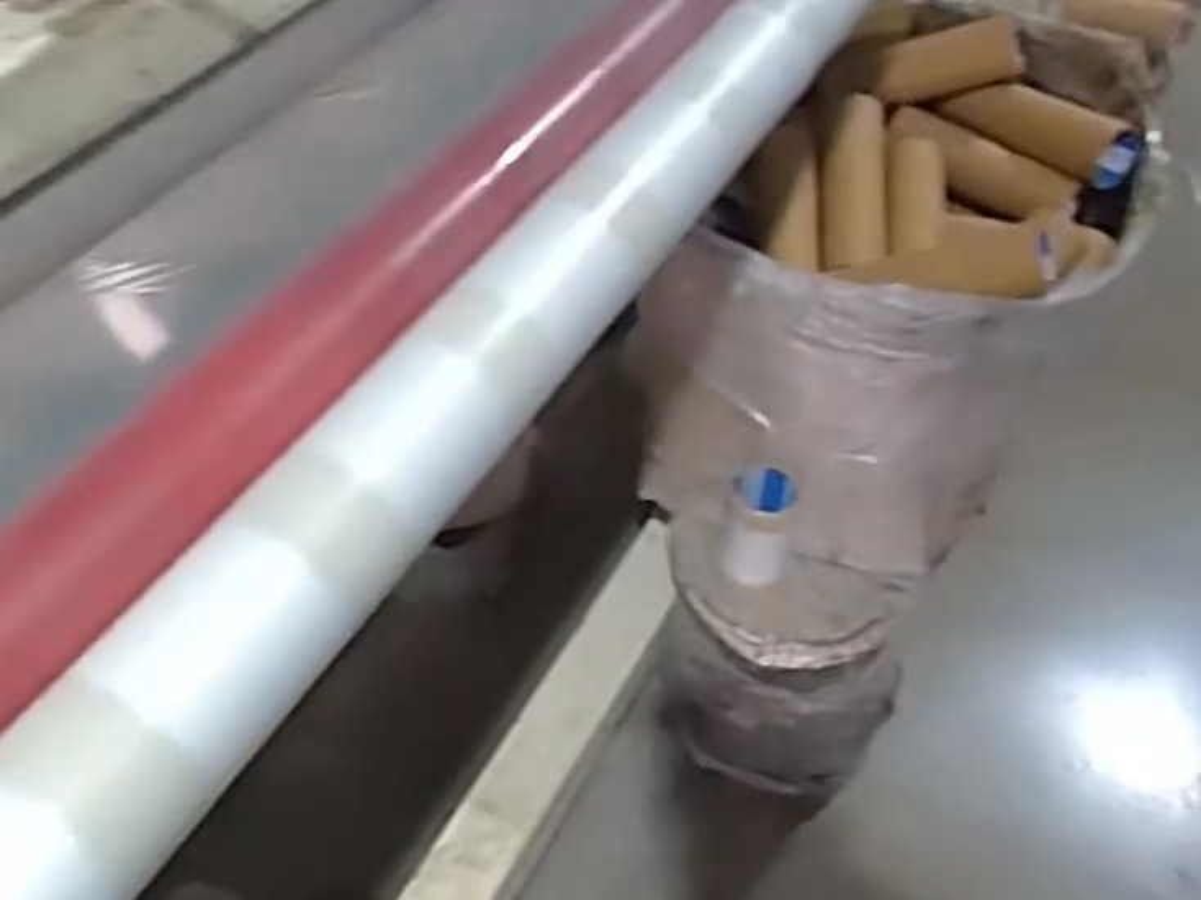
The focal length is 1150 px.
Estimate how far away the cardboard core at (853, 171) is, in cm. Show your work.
Endpoints: (852, 94), (854, 265)
Actual span ≈ 21.7 cm
Span in pixels = √((854 − 852)² + (265 − 94)²) = 171 px
Depth = focal length × actual span ÷ span in pixels = 1150 × 21.7 ÷ 171 = 145.9 cm
